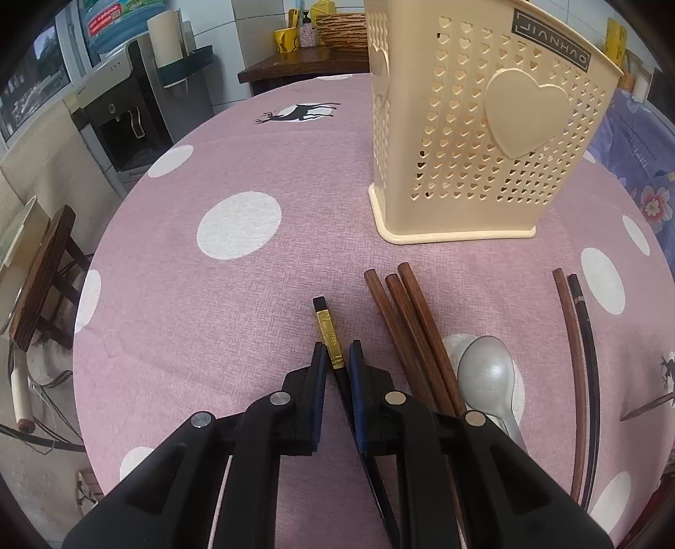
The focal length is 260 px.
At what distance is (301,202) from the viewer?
18.7 centimetres

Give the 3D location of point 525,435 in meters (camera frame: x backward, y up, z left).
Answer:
(-0.095, -0.083, -0.102)

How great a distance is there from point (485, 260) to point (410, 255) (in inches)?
2.09

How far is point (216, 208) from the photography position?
19.2 centimetres

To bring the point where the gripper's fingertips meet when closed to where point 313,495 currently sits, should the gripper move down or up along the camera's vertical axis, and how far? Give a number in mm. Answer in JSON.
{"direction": "down", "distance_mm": 66}

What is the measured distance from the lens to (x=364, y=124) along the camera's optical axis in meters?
0.252

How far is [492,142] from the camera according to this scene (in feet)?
0.307

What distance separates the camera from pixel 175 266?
16.5 centimetres

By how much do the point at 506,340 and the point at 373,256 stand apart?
0.314 ft

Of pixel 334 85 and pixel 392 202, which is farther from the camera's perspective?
pixel 334 85

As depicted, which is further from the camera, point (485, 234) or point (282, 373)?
point (485, 234)

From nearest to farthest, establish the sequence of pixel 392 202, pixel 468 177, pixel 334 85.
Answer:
pixel 468 177 < pixel 392 202 < pixel 334 85

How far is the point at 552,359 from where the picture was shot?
0.114 m

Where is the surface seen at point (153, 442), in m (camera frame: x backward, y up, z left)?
(-0.102, -0.094, 0.110)

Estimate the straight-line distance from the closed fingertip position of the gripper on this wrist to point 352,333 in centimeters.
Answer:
1.2

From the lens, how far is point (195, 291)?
6.02 inches

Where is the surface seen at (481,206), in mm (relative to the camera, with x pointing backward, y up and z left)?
(-135, 47, -87)

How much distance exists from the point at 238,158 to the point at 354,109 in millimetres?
161

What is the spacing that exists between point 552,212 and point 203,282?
11.75 inches

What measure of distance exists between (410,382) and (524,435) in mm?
77

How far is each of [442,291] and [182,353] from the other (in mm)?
160

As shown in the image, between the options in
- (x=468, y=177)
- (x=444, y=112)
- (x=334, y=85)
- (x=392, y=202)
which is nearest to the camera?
(x=444, y=112)

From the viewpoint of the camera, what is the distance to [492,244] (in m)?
0.158

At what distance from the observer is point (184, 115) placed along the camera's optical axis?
0.562 metres

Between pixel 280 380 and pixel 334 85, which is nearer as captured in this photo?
pixel 280 380

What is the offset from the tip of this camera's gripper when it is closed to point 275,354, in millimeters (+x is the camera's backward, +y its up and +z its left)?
(0, -3, 33)

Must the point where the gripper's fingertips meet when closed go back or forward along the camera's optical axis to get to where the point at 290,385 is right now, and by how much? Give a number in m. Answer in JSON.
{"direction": "back", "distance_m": 0.042}
